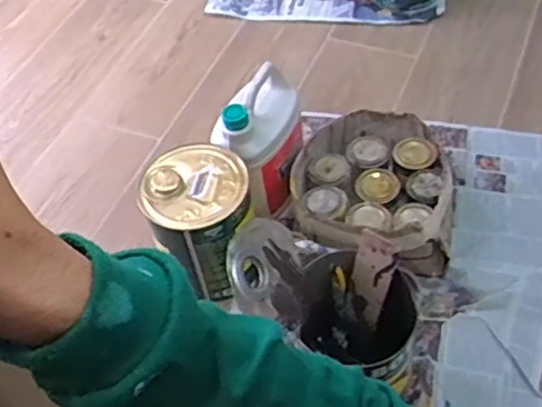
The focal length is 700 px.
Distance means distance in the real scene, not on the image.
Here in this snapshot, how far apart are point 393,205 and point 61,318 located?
3.271 feet

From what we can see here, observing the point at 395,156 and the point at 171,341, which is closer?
the point at 171,341

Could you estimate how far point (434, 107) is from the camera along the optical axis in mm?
1469

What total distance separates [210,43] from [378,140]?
0.48 m

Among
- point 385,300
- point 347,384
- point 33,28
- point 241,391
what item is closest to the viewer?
point 241,391

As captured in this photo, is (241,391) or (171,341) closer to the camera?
(171,341)

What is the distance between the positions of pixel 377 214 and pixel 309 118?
0.36 metres

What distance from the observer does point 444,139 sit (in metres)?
1.32

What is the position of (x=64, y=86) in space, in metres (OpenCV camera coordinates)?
(-0.449, -0.256, 1.536)

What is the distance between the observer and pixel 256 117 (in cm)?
110.5

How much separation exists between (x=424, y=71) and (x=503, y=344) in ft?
2.21

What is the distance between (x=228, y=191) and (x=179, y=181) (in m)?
0.08

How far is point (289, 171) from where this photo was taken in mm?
1155

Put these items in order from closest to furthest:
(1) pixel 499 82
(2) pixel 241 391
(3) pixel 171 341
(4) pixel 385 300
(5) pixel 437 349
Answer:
(3) pixel 171 341 < (2) pixel 241 391 < (4) pixel 385 300 < (5) pixel 437 349 < (1) pixel 499 82

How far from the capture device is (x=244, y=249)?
833 millimetres

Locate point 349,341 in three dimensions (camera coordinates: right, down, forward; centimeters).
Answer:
(11.4, 20.1, 101.3)

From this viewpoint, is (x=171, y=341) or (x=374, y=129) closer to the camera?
(x=171, y=341)

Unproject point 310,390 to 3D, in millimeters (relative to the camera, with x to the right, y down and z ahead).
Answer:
(18, 87, 325)

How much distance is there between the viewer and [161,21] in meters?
1.61

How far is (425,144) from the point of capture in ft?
4.00

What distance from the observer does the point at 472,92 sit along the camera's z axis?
1.48 m

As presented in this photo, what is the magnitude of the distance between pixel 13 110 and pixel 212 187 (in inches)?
30.81

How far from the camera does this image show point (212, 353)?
284mm
